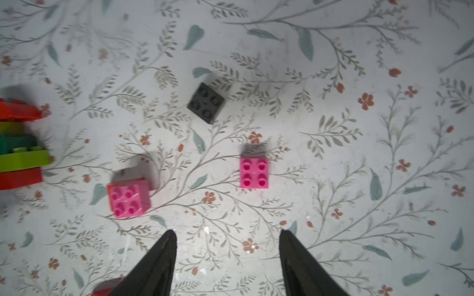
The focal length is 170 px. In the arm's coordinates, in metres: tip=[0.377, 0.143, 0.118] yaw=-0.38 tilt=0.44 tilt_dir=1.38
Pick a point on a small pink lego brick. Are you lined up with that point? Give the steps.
Small pink lego brick: pixel (254, 167)
Going straight down, the gripper lands at: (238, 186)
Offset right in the picture ~ 0.018 m
Offset up in the picture ~ 0.027 m
Picture right, in the arm's axes = (cos(yaw), sin(yaw)) = (cos(-0.38), sin(-0.38)) = (0.929, -0.371)
Picture up, in the arm's axes = (-sin(yaw), cos(yaw)) = (0.371, 0.929)
Move = offset right * picture right + offset up * picture up = 0.018 * (0.929, -0.371) + 0.027 * (0.371, 0.929) = (0.027, 0.018) m
Goal = tip + move = (0.377, 0.143) + (0.027, 0.018) = (0.404, 0.161) m
Length of the move = sqrt(0.027**2 + 0.018**2) = 0.032 m
Lined up (within 0.02 m)? 0.032 >= 0.02, so no
